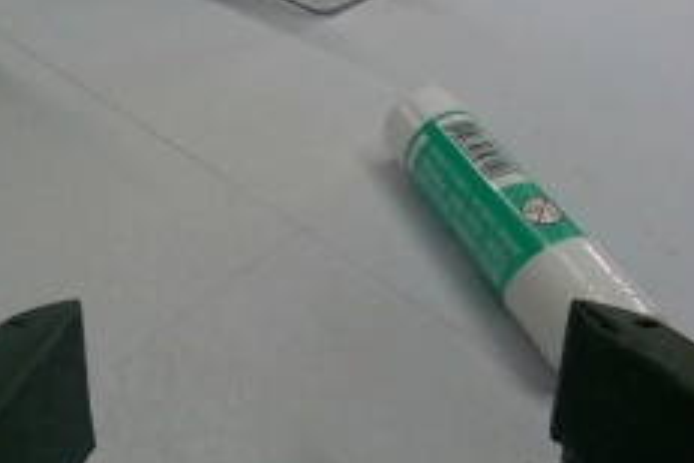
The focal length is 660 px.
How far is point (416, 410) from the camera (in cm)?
15.2
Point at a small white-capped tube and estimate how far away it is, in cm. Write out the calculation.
Pixel: (545, 266)
Opposite edges: (477, 260), (546, 193)
Apparent size = sqrt((546 - 477)**2 + (260 - 193)**2) = 96 px
Actual size ~ 2.4 cm
Depth = focal length * actual size / apparent size = 660 * 2.4 / 96 = 16.5 cm
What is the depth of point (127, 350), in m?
0.16
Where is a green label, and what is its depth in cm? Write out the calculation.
Pixel: (506, 220)
Opposite edges: (448, 221), (519, 166)
Apparent size = sqrt((519 - 448)**2 + (221 - 166)**2) = 90 px
Actual size ~ 2.3 cm
Depth = focal length * actual size / apparent size = 660 * 2.3 / 90 = 16.9 cm
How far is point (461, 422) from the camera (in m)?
0.15
